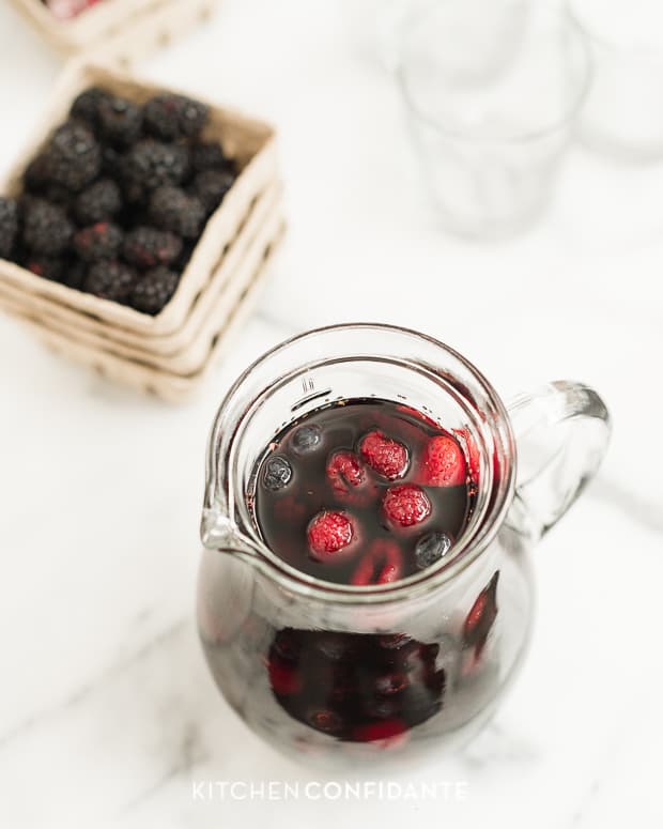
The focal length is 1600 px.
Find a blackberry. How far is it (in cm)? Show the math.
Location: (73, 156)
Edges: (68, 188), (77, 122)
Apparent size = sqrt((77 - 68)^2 + (188 - 122)^2) = 67 px
Physical size: about 3.0 cm
Distance from the camera = focal length * physical size / apparent size = 1600 * 3.0 / 67 = 71.6 cm
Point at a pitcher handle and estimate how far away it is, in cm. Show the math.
Location: (555, 451)
Edges: (532, 537), (574, 383)
Apparent size = sqrt((574 - 532)^2 + (537 - 383)^2) = 160 px
Physical size: about 5.9 cm
Distance from the camera = focal length * physical size / apparent size = 1600 * 5.9 / 160 = 59.0 cm
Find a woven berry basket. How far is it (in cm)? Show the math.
Location: (214, 352)
Edges: (98, 373), (276, 251)
Apparent size = sqrt((276 - 98)^2 + (373 - 251)^2) = 216 px
Physical size: about 9.7 cm
Distance from the camera = focal length * physical size / apparent size = 1600 * 9.7 / 216 = 71.9 cm
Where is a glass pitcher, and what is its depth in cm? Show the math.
Location: (410, 623)
Edges: (294, 754), (471, 366)
Apparent size = sqrt((471 - 294)^2 + (754 - 366)^2) = 426 px
Physical size: about 14.9 cm
Distance from the camera = focal length * physical size / apparent size = 1600 * 14.9 / 426 = 56.0 cm
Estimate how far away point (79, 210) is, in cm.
72.9
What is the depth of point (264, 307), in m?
0.767
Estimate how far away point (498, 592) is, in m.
0.564
